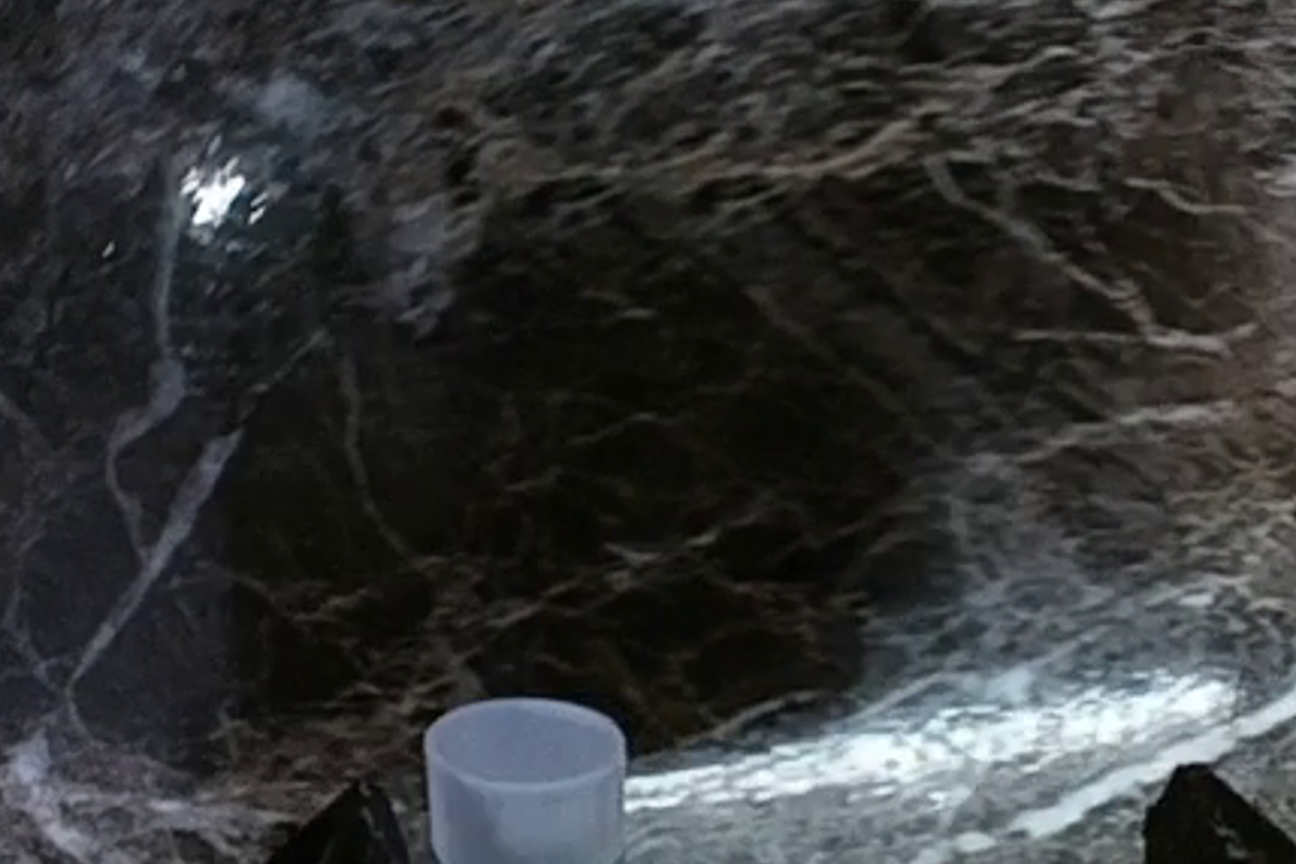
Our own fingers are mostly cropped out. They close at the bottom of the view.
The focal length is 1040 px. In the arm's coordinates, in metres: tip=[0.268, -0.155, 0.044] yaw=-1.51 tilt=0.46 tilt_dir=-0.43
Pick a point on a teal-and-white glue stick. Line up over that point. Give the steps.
Teal-and-white glue stick: pixel (518, 853)
Where the gripper would land: (719, 708)
Error right in the picture: about -0.026 m
Error up in the picture: about -0.001 m
Picture right, in the arm's axes = (cos(yaw), sin(yaw)) = (cos(-1.51), sin(-1.51)) = (0.061, -0.998)
Picture up, in the arm's axes = (-sin(yaw), cos(yaw)) = (0.998, 0.061)
Move = error right * picture right + error up * picture up = -0.026 * (0.061, -0.998) + (-0.001) * (0.998, 0.061) = (-0.003, 0.026) m
Goal = tip + move = (0.268, -0.155) + (-0.003, 0.026) = (0.265, -0.129) m
Distance to move = sqrt((-0.003)^2 + 0.026^2) = 0.026 m
Lined up before the move (within 0.02 m)? 0.026 >= 0.02, so no
